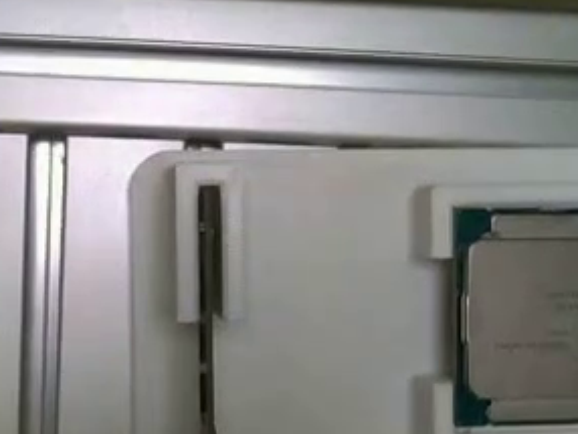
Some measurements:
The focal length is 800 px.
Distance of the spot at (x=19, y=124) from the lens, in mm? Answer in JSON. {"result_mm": 192}
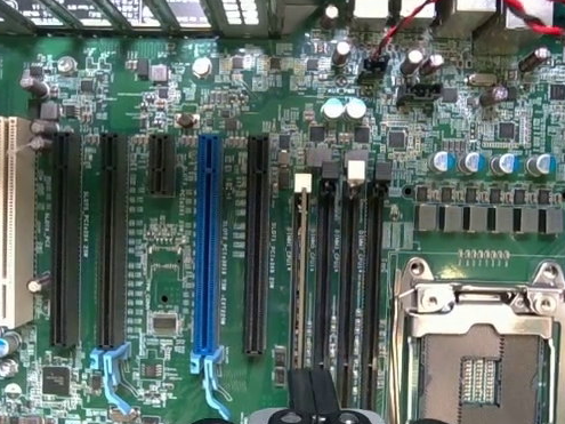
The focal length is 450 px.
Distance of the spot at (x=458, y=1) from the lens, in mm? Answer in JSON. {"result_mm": 162}
